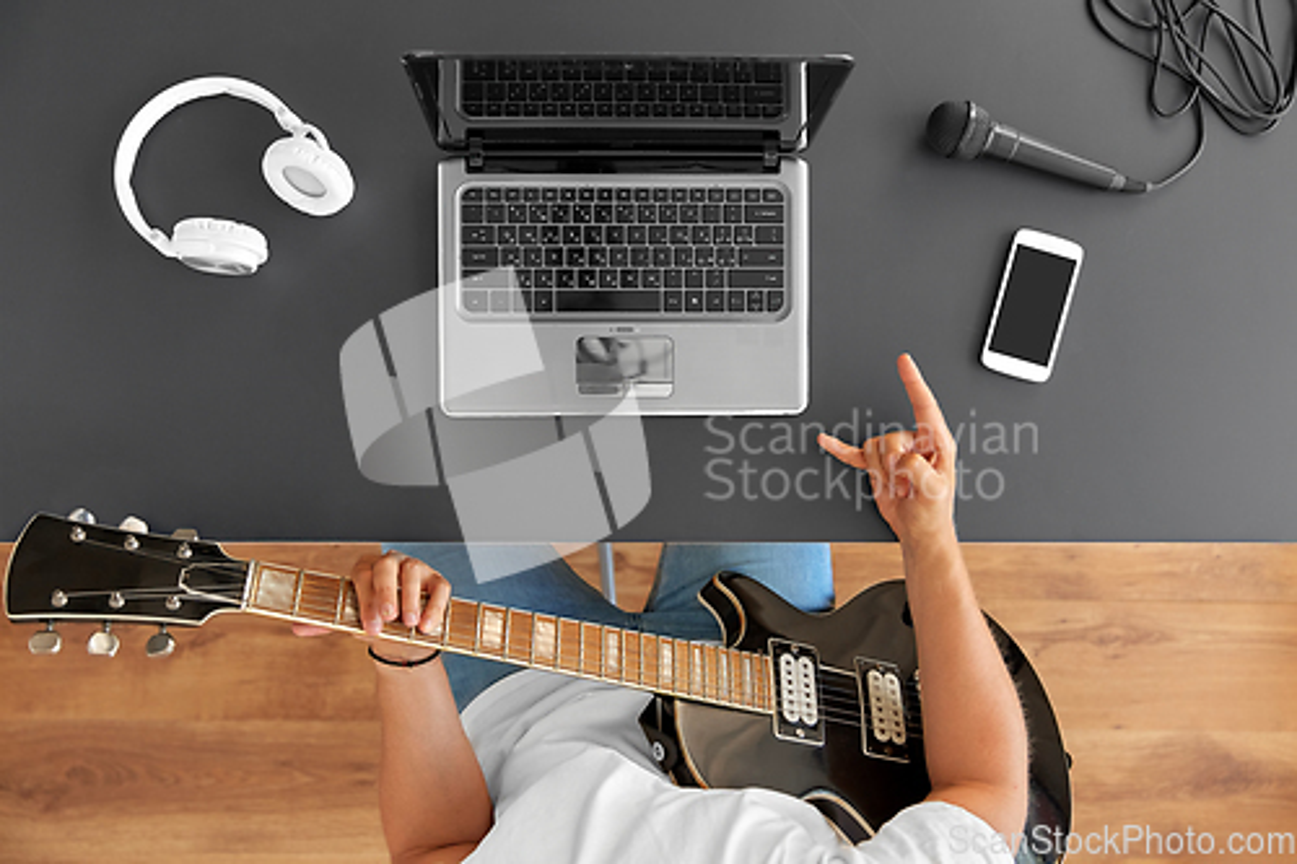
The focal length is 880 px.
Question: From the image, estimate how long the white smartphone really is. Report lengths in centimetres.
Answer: 13.4 centimeters

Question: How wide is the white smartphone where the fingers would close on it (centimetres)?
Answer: 6.4 centimeters

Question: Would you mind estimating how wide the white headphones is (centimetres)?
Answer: 16.5 centimeters

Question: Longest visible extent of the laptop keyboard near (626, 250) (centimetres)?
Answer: 29.3 centimeters

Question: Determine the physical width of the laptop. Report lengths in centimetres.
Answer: 32.6 centimeters

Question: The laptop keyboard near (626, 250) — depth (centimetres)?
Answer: 78.5 centimeters

